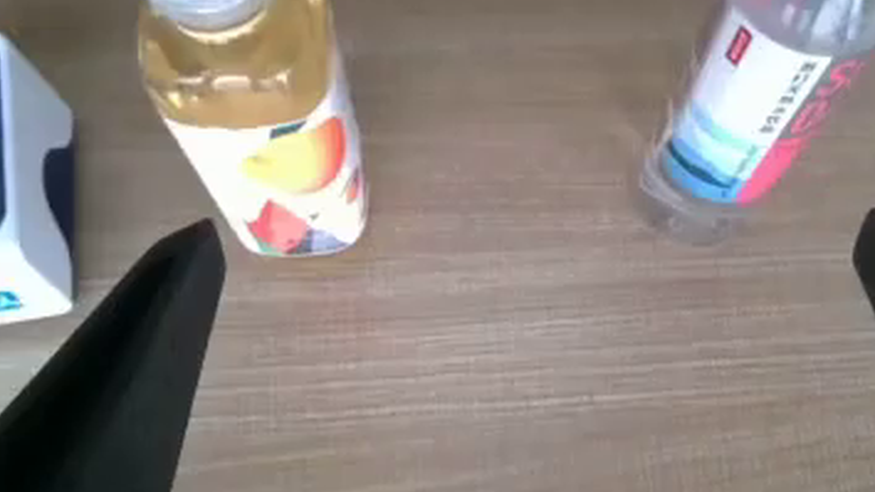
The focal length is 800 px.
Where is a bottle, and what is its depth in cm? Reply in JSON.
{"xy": [802, 28], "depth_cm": 23.8}
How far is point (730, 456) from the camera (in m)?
0.339
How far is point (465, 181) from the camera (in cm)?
38.5
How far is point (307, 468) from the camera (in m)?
0.333
